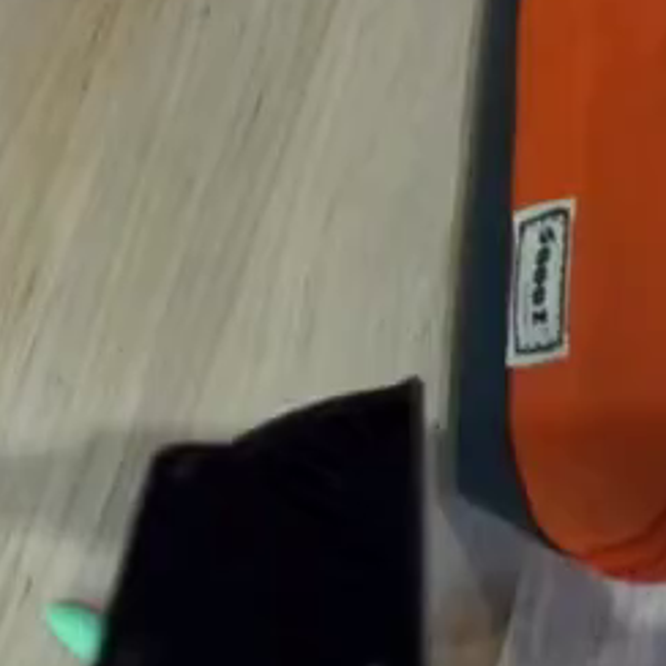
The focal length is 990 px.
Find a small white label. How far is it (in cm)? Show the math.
Position in the image: (547, 219)
Edge pixels: (537, 362), (544, 202)
Span in the image = √((544 − 537)² + (362 − 202)²) = 160 px
Physical span ≈ 3.7 cm
Distance from the camera = focal length × physical span ÷ span in the image = 990 × 3.7 ÷ 160 = 22.9 cm
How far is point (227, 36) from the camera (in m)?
0.278
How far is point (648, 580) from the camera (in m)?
0.202
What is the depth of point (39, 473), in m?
0.248
